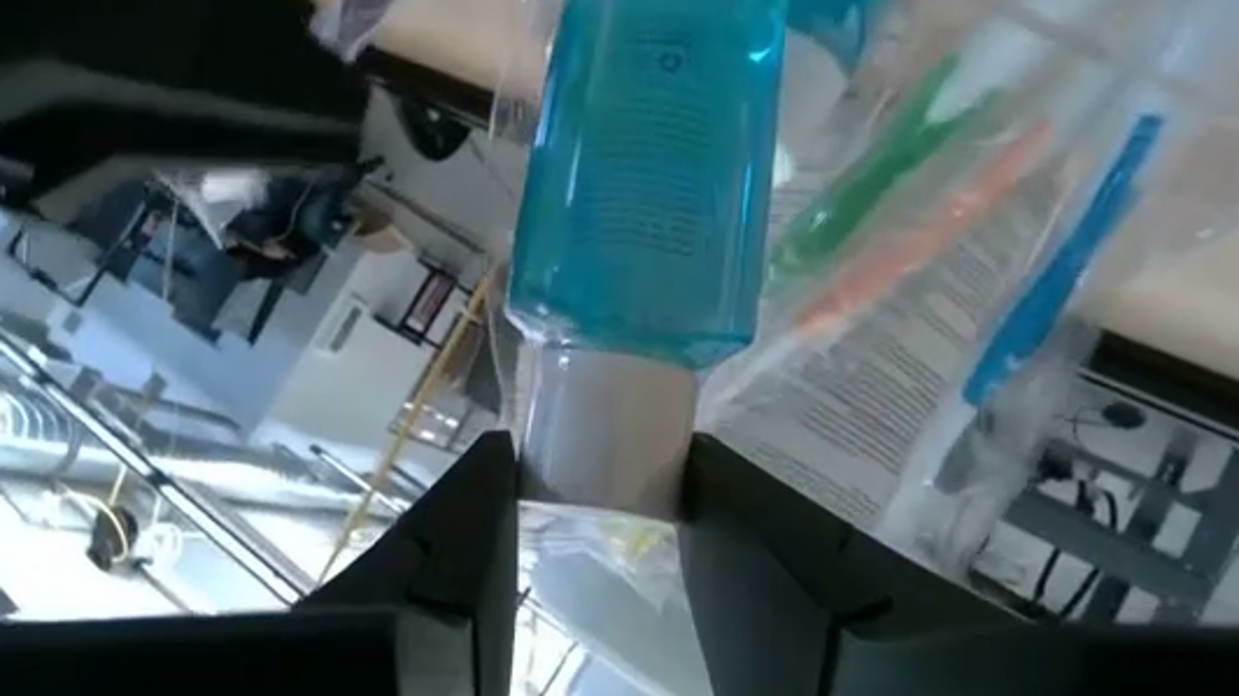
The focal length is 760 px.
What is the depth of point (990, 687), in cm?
4.2
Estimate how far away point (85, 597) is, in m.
3.40
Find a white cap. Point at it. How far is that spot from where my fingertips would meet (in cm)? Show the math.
Where the fingertips would meet: pixel (600, 460), depth: about 11.0 cm
White cap: pixel (609, 422), depth: about 9.3 cm
Ahead = object depth - fingertip depth = 9.3 - 11.0 = -1.7 cm
Right of the fingertips: about 0.0 cm
Down from the fingertips: about -0.8 cm
Distance = sqrt(ahead^2 + right^2 + down^2) = sqrt((-1.7)^2 + 0.0^2 + (-0.8)^2) = 1.9 cm
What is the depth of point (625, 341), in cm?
9.5
